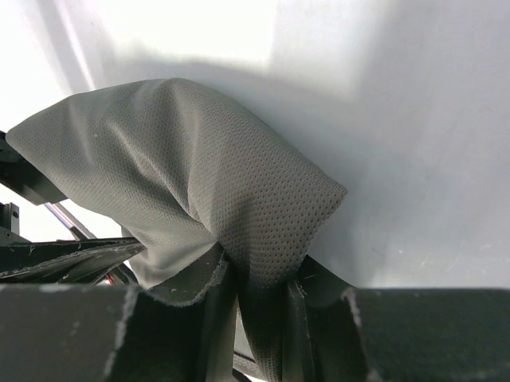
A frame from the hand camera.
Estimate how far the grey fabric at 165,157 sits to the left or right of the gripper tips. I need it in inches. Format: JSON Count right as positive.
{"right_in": -1.5}

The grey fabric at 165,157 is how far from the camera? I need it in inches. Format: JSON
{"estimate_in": 5.1}

